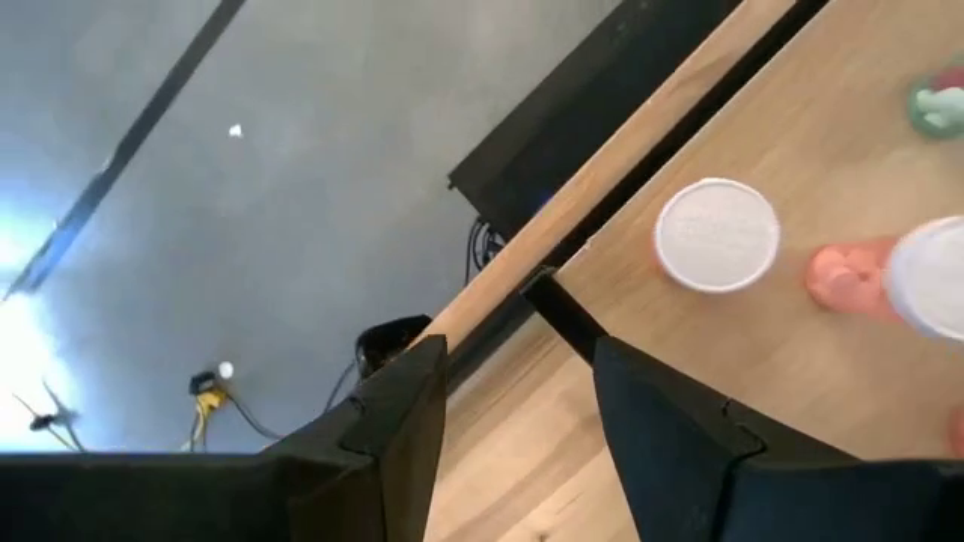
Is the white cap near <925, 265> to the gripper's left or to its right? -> right
